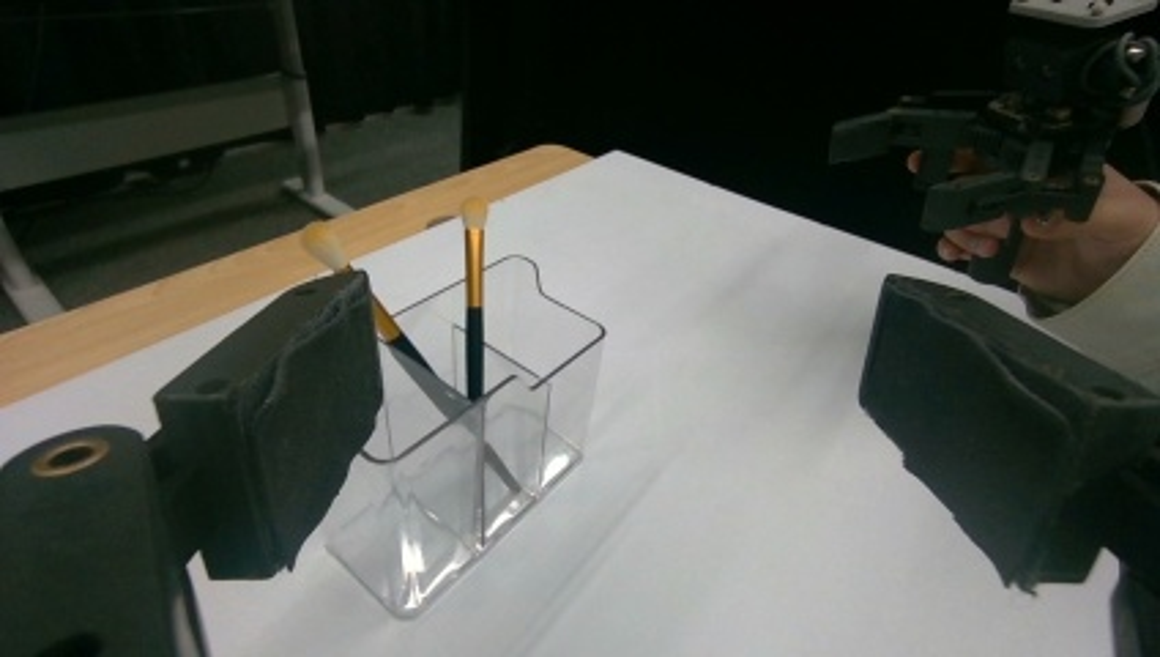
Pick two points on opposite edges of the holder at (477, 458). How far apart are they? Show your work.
Real size ≈ 15.0 cm
Edges: (329, 547), (567, 309)
Size in the image = √((567 − 329)² + (547 − 309)²) = 337 px
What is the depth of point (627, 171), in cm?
66.1
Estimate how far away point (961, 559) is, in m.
0.298
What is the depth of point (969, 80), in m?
0.828
